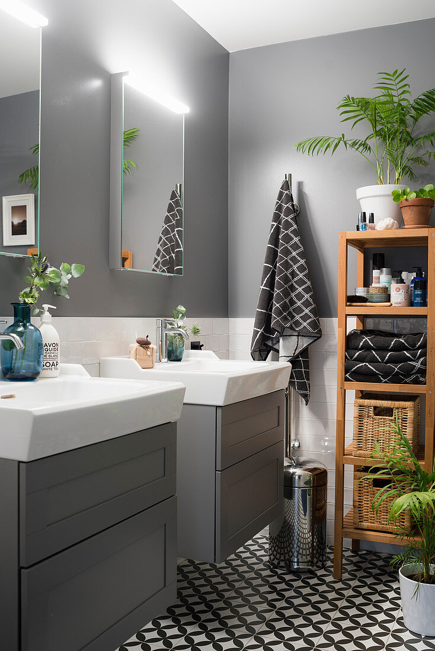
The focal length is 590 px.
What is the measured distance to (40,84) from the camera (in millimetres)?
1906

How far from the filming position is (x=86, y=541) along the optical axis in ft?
4.31

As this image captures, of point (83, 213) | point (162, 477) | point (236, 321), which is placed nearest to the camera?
point (162, 477)

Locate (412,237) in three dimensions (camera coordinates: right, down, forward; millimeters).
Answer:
(867, -392, 2633)

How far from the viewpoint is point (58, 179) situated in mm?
2016

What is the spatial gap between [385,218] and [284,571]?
171 cm

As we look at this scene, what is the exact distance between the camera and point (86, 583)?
1.33m

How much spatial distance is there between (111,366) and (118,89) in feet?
3.53

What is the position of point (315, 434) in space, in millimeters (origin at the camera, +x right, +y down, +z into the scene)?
(526, 583, 3170)

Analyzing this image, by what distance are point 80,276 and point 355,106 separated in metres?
1.71

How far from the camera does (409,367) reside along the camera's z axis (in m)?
2.59

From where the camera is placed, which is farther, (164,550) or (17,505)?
(164,550)

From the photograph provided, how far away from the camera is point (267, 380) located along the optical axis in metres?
2.30

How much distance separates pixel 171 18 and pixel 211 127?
23.4 inches

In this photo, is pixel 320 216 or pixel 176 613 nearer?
pixel 176 613

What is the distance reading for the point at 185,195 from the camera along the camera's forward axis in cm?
290

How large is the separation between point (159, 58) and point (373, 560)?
101 inches

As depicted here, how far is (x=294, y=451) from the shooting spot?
3195mm

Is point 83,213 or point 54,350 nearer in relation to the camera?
point 54,350

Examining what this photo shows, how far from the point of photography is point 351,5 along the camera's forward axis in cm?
283

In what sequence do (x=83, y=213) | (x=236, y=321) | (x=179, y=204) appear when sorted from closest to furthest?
(x=83, y=213) < (x=179, y=204) < (x=236, y=321)

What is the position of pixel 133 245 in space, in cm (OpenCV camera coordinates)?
(-34, -32, 236)

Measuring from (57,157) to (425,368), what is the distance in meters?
1.73
